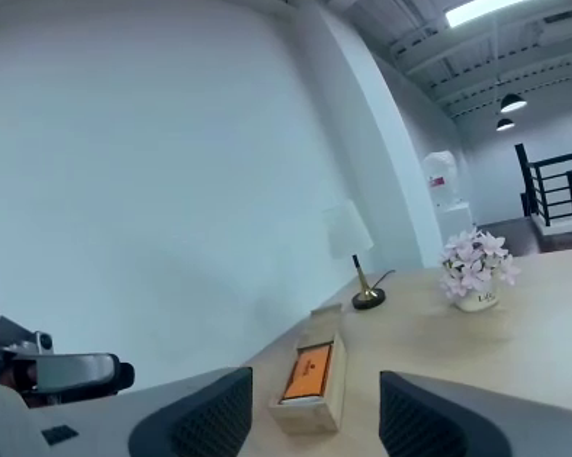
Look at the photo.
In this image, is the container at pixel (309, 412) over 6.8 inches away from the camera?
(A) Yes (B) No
A
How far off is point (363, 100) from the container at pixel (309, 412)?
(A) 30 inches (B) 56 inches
B
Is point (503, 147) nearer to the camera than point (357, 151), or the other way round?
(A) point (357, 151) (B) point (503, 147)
A
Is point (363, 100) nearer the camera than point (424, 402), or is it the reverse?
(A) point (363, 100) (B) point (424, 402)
B
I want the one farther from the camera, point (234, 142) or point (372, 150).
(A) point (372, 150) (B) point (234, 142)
A
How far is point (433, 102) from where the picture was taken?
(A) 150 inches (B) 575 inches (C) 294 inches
A
